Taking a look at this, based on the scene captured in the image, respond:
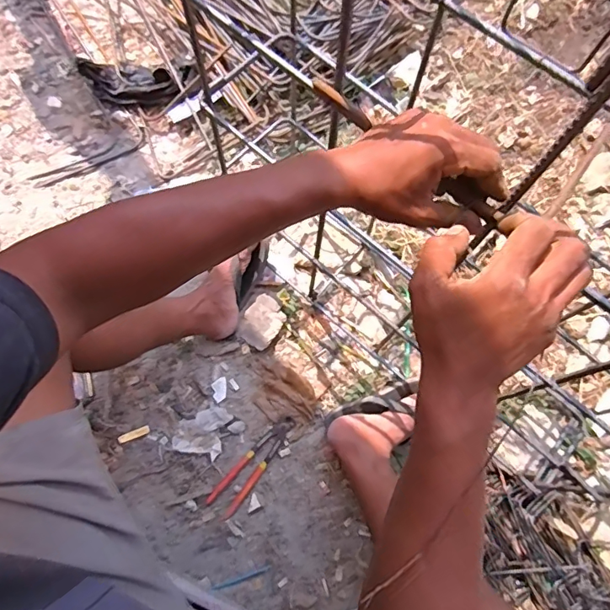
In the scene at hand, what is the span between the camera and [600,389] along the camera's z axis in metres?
0.938

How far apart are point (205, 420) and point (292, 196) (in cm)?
64.6

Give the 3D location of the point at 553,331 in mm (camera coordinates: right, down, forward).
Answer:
(176, 19, 336)

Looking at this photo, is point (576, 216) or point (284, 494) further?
point (576, 216)

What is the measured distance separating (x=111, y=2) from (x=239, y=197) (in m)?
1.099

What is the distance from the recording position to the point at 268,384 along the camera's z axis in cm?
95.3

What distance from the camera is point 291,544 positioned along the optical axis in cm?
87.7

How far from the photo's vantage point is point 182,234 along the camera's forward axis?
351mm

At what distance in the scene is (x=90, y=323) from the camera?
36.0cm

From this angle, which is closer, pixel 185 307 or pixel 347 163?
pixel 347 163

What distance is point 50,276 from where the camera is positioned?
0.329m

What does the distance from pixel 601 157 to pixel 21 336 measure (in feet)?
3.805

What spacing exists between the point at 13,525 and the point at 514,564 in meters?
0.792

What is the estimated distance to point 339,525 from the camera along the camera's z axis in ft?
2.922

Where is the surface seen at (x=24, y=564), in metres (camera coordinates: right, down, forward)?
(-0.206, 0.191, 0.348)

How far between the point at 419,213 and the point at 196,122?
86.1cm

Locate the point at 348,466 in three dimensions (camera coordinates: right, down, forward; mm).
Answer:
(75, 280, 824)

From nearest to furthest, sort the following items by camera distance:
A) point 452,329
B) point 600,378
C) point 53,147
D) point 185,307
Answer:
1. point 452,329
2. point 185,307
3. point 600,378
4. point 53,147

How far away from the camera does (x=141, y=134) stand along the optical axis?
108.4 cm

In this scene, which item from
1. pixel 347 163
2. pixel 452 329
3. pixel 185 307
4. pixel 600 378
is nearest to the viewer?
pixel 452 329

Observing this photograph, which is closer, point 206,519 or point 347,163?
point 347,163

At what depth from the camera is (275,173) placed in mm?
374

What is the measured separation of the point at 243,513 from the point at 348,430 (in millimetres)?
257
